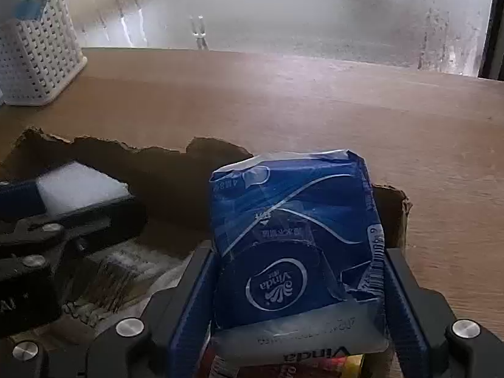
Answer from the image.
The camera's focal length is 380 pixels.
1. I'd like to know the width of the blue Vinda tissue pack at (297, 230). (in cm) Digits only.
5.0
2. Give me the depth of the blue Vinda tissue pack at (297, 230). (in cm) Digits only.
11.6
